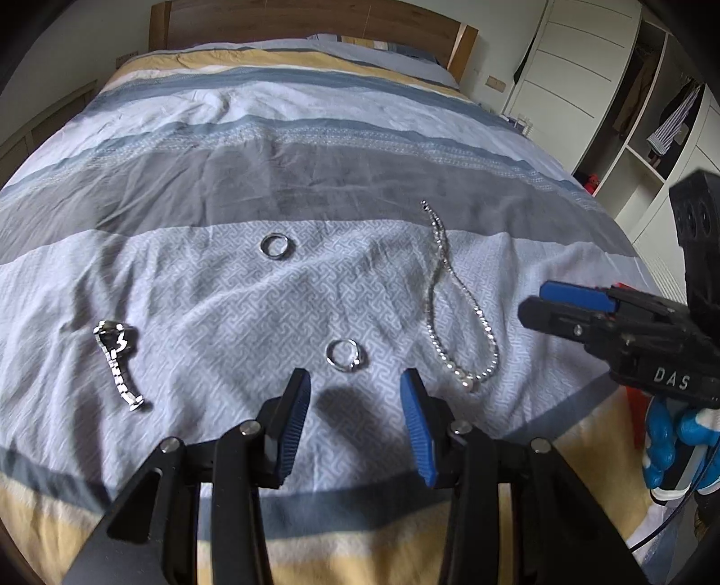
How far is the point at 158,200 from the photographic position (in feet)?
0.61

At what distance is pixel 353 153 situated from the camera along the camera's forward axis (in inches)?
11.53

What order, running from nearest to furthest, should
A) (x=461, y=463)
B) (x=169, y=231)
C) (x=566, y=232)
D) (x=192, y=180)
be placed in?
1. (x=461, y=463)
2. (x=169, y=231)
3. (x=192, y=180)
4. (x=566, y=232)

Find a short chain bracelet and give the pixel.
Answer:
(117, 363)

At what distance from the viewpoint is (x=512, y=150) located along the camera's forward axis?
1.632 ft

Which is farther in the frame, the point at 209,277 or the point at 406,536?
the point at 209,277

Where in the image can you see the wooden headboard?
(314, 17)

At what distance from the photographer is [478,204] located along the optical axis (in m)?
0.29

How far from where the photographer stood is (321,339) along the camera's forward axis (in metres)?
0.15

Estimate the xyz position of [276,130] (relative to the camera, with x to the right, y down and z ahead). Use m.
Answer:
(-0.105, -0.229, 0.303)

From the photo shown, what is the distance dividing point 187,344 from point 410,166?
30.6cm

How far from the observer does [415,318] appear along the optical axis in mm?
173

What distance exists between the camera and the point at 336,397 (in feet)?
0.44

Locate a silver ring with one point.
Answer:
(345,355)

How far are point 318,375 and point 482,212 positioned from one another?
0.26m

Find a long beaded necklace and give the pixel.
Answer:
(455, 310)

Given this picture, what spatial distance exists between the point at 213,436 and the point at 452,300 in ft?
0.57

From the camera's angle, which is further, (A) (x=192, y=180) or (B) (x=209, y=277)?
(A) (x=192, y=180)

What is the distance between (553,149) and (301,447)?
75.43 inches

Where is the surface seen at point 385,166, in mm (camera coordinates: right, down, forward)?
(34, -157, 289)

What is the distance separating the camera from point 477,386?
154 mm
